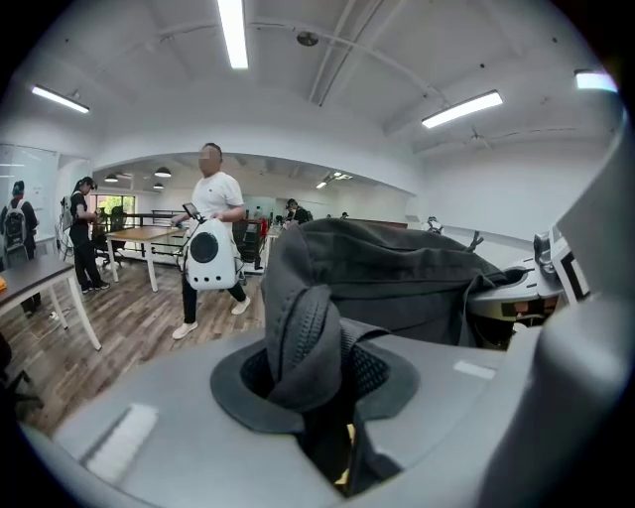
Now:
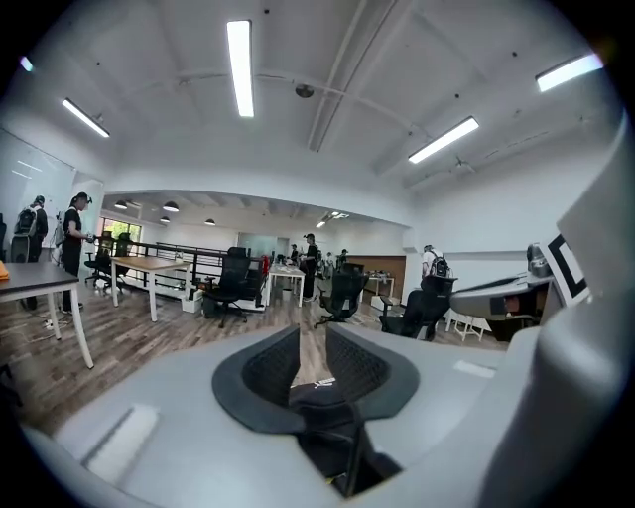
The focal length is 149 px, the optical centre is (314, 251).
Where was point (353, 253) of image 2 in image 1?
[354, 217]
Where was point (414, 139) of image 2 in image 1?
[429, 102]
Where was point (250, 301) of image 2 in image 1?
[249, 263]
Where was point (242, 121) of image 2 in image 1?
[235, 74]
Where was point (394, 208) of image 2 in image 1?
[400, 173]
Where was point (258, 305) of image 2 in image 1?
[257, 267]
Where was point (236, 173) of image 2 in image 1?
[230, 130]
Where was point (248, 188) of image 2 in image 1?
[243, 145]
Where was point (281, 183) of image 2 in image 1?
[279, 139]
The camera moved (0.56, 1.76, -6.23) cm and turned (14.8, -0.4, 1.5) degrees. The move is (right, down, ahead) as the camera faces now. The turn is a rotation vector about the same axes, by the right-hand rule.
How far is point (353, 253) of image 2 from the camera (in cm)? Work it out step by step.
Match in image 1: (354, 217)
Lens distortion: small
With the camera's turn undone = (354, 217) rotated by (-14.8, 0.4, -1.5) degrees = (354, 255)
Parallax in y = 255 - 253 = 2 px, too small to triangulate
Depth by eye ≈ 576.6 cm
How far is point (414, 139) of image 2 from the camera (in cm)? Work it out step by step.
Match in image 1: (429, 102)
Lens distortion: too large to triangulate
Depth by eye ≈ 215.3 cm
